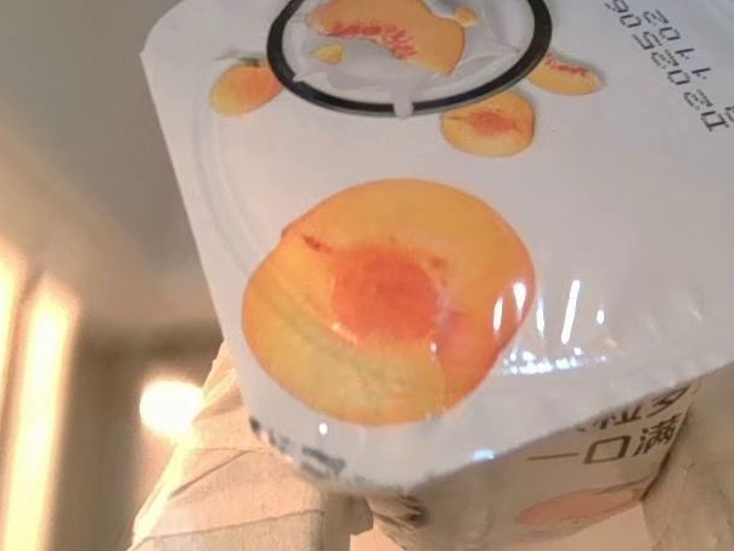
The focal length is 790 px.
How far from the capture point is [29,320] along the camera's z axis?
9.29 inches

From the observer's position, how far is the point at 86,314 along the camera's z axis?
0.770ft

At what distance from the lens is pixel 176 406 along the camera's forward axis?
245 millimetres

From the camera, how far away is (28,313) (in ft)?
0.778

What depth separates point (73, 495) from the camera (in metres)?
0.224

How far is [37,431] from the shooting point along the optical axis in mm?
222
